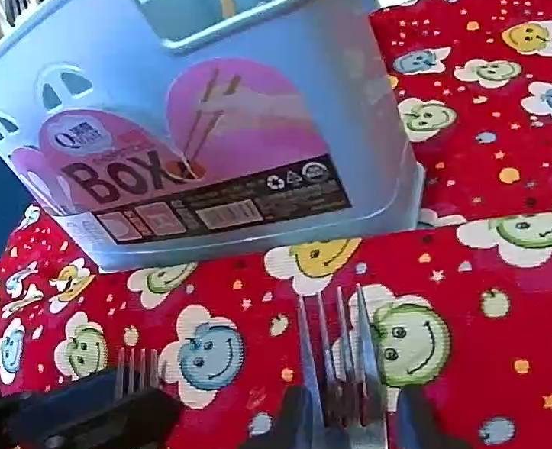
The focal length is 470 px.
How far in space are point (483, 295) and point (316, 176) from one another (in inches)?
2.68

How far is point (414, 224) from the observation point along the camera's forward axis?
182 mm

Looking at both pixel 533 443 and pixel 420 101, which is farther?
pixel 420 101

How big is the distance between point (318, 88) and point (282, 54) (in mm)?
16

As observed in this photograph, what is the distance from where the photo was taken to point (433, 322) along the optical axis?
0.13m

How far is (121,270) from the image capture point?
0.813 ft

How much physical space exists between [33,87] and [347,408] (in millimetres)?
161

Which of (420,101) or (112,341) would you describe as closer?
(112,341)

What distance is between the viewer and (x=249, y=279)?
18.3 centimetres

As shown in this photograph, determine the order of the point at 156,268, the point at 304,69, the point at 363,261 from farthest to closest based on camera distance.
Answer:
the point at 156,268 → the point at 363,261 → the point at 304,69

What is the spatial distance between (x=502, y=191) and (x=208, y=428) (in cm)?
14.5

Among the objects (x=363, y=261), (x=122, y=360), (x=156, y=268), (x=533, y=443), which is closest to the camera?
(x=533, y=443)

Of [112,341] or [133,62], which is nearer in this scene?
[133,62]

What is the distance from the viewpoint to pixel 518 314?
11.8cm

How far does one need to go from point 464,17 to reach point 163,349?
0.28 meters

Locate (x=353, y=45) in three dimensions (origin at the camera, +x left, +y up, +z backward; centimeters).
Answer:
(-2.4, 5.9, -14.5)

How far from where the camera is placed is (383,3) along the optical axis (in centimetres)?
133.6

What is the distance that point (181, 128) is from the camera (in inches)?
6.14

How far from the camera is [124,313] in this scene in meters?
0.20

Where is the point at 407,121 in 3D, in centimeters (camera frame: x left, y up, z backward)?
(-6.8, 5.6, -23.8)

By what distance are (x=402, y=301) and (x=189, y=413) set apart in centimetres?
8.6

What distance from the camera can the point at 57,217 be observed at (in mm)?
233

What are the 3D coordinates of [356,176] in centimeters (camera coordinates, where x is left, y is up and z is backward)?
(-2.7, 1.7, -15.9)
